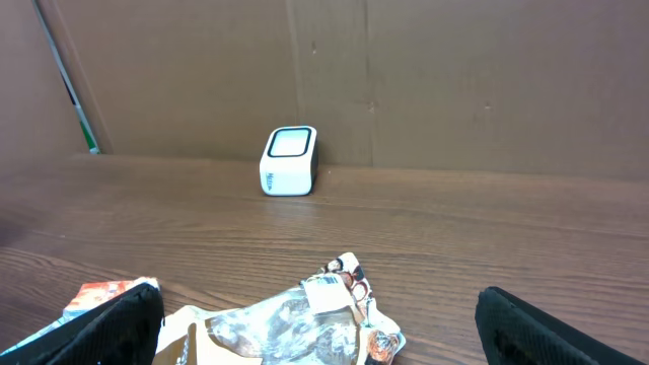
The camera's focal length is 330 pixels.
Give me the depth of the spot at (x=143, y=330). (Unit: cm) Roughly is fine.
~9 centimetres
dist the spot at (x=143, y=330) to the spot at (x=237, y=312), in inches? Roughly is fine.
~9 inches
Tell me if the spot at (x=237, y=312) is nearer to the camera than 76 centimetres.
yep
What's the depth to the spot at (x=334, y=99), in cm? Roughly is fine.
~62 centimetres
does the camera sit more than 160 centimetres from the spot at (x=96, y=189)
nope
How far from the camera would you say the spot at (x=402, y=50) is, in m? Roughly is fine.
~0.54 metres
